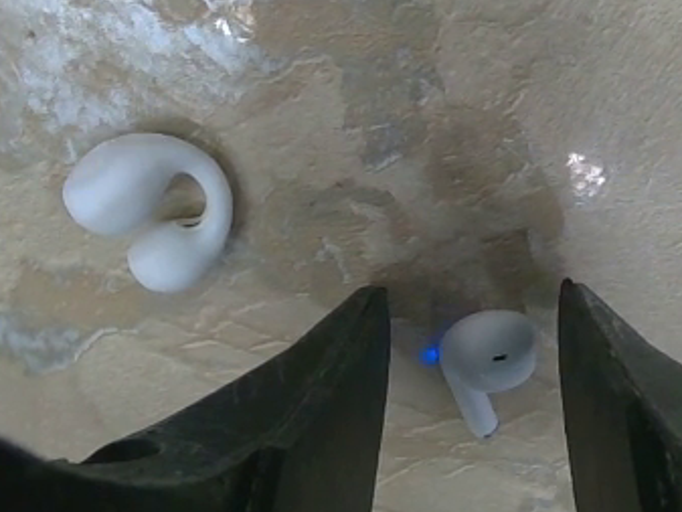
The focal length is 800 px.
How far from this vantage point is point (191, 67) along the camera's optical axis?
131mm

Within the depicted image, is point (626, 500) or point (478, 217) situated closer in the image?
point (626, 500)

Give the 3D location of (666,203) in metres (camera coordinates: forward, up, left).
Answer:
(0.138, 0.009, -0.059)

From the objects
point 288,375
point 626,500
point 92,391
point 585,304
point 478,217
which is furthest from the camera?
point 92,391

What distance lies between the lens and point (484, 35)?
125mm

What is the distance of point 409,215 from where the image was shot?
143 millimetres

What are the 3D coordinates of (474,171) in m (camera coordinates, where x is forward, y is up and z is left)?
(0.137, 0.015, -0.023)

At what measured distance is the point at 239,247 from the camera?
148 millimetres

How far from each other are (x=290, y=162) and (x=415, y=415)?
0.202 feet

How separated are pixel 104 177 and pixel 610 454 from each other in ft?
0.278

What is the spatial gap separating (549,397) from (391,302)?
4.1 centimetres

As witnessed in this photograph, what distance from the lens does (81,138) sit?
13.9 centimetres

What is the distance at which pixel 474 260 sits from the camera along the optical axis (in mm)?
147

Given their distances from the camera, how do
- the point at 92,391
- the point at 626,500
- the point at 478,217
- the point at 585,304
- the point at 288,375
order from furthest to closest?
the point at 92,391, the point at 478,217, the point at 585,304, the point at 288,375, the point at 626,500

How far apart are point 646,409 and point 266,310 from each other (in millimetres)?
86

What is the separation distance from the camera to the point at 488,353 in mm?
154

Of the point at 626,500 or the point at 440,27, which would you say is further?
the point at 440,27

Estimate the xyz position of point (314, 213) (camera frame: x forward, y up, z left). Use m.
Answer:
(0.144, 0.008, 0.004)

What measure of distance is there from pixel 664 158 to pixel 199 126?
8.0 cm

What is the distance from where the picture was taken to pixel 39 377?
0.166 metres

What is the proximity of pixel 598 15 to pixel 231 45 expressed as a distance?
0.193ft

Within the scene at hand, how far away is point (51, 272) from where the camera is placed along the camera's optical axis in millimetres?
153

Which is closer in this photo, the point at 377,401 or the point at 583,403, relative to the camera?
the point at 583,403
